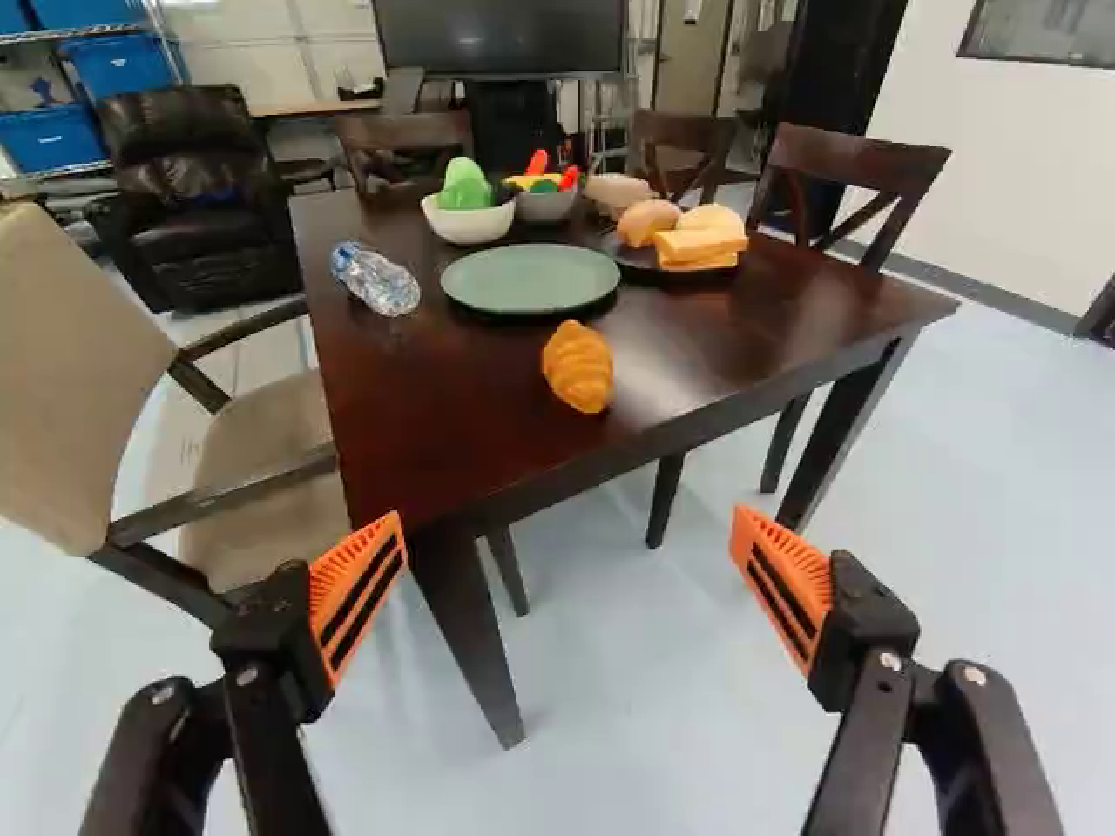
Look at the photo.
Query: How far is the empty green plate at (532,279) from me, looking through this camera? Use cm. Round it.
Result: Approx. 61cm.
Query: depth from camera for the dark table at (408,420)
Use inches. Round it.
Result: Approx. 15in.
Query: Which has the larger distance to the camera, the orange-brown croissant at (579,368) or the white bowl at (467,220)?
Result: The white bowl.
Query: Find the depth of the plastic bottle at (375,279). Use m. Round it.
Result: Approx. 0.50m.
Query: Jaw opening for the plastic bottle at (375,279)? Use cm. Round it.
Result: Approx. 6cm.
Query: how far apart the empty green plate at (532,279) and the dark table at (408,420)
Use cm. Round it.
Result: Approx. 33cm.
